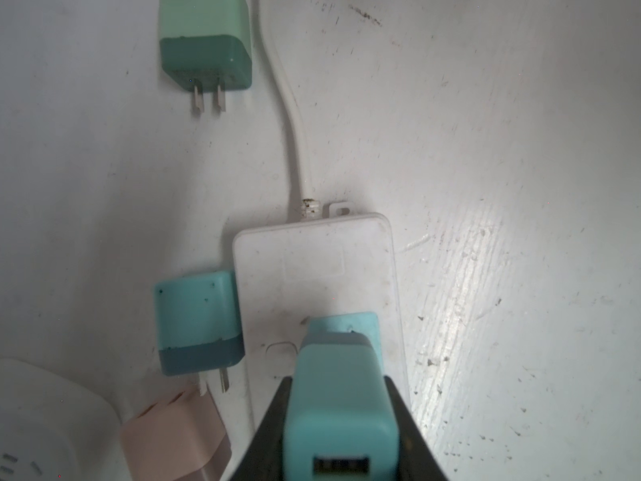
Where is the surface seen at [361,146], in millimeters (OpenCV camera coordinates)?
(25, -51, 156)

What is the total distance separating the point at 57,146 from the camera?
0.556 feet

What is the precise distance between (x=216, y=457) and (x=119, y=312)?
96 mm

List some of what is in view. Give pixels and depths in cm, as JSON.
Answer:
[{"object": "small teal plastic plug adapter", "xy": [340, 412], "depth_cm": 6.3}, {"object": "pale pink adapter", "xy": [178, 437], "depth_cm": 14.4}]

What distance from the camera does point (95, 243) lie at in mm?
170

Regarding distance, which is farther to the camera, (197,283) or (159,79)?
(159,79)

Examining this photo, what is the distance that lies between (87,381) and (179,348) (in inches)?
3.27

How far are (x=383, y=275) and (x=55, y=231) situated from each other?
195 millimetres

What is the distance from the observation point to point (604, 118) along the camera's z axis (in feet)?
0.477

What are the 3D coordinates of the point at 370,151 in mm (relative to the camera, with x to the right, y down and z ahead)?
(30, -49, 156)

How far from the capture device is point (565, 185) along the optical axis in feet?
0.487

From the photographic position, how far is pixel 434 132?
0.153 m

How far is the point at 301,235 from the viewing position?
0.131 metres

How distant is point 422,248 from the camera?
0.511 feet

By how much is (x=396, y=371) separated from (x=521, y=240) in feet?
0.336

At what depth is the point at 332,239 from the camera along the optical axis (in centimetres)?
13.0
